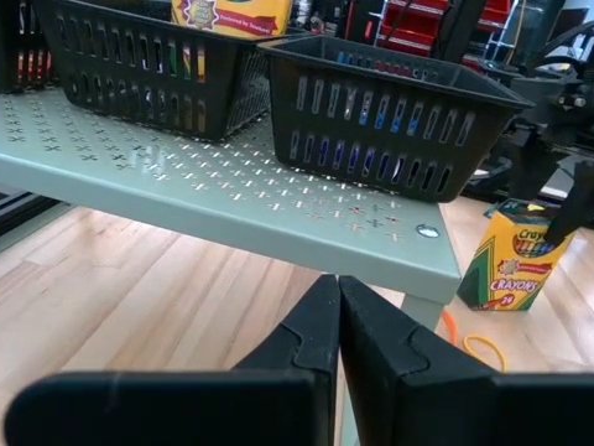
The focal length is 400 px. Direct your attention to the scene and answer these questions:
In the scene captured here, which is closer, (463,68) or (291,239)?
(291,239)

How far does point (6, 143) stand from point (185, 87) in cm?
7.6

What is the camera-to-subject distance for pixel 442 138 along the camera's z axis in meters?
0.166

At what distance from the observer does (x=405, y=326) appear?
0.073m

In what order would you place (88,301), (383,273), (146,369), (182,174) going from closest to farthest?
(383,273), (182,174), (146,369), (88,301)

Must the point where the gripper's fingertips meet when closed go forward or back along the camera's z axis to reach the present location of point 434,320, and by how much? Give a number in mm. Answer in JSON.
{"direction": "forward", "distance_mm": 39}

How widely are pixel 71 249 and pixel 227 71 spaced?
0.852 ft

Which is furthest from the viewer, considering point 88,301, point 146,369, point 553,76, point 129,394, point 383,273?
point 553,76

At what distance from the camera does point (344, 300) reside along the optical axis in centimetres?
8.8

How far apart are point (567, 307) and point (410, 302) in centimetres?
37.1

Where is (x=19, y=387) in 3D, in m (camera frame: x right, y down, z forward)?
(-0.163, 0.096, 0.234)

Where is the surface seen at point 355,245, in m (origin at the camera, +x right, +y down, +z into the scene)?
(0.021, 0.008, 0.143)

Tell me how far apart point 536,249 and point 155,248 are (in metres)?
0.351

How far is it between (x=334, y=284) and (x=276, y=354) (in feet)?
0.122

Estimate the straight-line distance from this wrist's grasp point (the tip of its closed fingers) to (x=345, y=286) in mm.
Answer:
14

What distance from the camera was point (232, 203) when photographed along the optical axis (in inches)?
6.07

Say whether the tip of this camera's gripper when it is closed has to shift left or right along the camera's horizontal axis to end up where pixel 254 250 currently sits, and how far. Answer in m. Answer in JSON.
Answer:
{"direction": "left", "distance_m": 0.027}

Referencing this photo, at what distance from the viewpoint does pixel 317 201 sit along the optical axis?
0.559ft

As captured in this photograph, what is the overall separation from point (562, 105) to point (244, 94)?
0.257m

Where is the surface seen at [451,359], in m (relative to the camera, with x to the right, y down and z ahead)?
(0.024, 0.021, 0.061)

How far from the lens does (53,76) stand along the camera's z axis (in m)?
0.234

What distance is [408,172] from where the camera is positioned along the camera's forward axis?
18.0 cm

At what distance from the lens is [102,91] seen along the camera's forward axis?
0.200m

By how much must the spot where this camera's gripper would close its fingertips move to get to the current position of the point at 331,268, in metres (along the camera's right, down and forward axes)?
(0.001, -0.004, 0.037)

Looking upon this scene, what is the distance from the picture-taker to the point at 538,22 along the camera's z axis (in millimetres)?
3453

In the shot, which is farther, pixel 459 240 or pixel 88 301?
pixel 459 240
